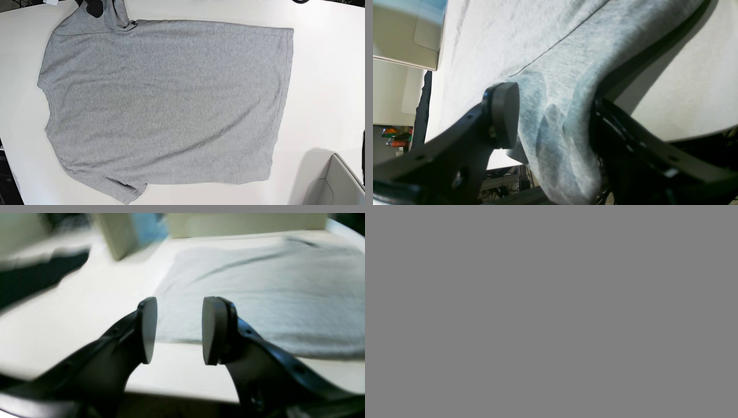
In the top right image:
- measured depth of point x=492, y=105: 8.1cm
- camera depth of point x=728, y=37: 6.8cm
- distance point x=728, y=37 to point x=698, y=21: 1.5cm
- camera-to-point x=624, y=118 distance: 7.2cm
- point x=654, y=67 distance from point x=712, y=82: 2.5cm
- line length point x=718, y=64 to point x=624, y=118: 4.8cm
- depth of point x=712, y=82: 7.0cm
